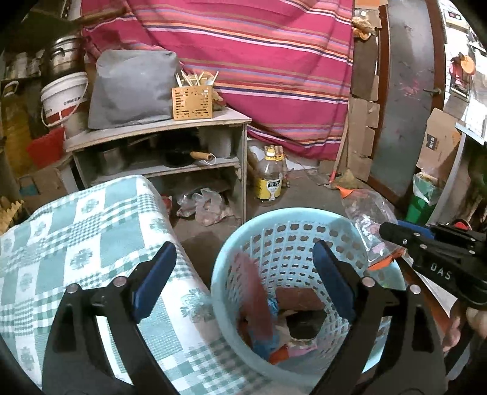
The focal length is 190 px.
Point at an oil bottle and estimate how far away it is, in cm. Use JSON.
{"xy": [269, 169], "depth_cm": 105.7}
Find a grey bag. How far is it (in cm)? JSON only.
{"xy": [134, 83], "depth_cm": 55.0}
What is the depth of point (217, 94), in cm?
79.5
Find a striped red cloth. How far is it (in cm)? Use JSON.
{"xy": [281, 56], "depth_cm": 88.4}
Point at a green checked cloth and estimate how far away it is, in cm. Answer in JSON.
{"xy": [88, 238], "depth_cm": 23.4}
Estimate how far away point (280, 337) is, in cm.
25.5
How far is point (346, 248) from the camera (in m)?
0.27
